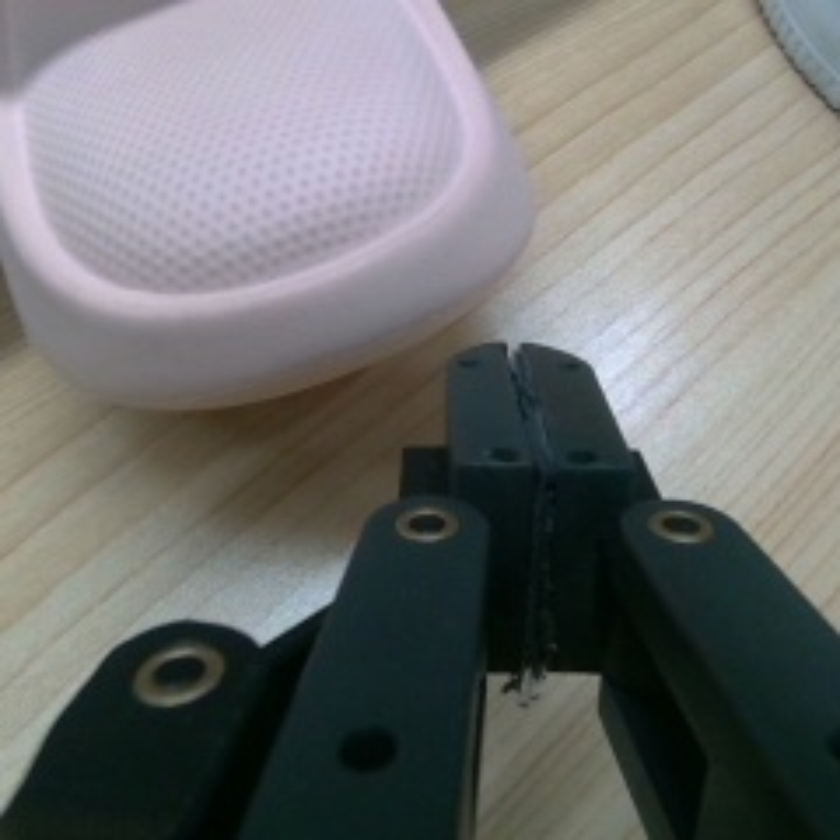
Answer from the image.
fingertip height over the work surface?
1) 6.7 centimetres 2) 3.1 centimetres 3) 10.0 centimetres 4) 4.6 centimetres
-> 2
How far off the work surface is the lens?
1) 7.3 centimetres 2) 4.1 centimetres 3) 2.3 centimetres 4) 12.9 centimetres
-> 4
